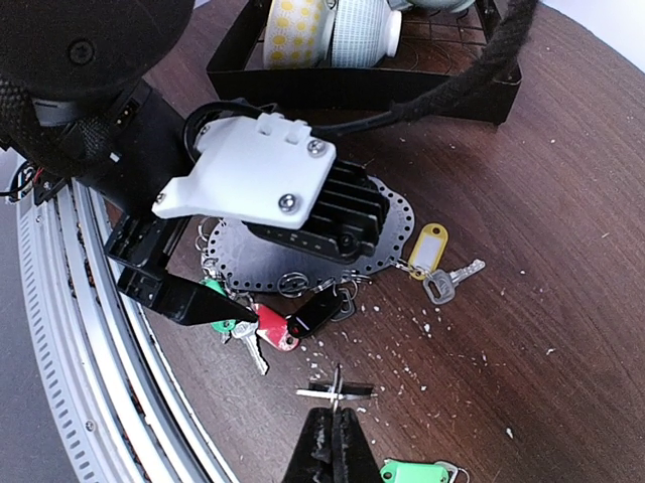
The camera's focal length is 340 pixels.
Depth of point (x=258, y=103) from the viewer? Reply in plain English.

Roughly 12 in.

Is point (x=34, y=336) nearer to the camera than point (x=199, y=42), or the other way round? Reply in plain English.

That would be point (x=34, y=336).

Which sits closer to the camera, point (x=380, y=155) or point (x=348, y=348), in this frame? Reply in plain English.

That's point (x=348, y=348).

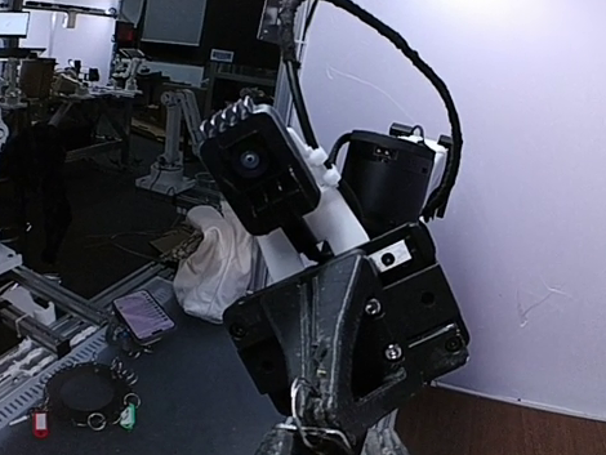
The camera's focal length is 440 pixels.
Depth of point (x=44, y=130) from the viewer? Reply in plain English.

Roughly 69 in.

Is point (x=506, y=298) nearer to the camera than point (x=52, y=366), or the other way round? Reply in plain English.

That would be point (x=52, y=366).

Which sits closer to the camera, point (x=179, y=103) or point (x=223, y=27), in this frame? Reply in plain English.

That's point (x=223, y=27).

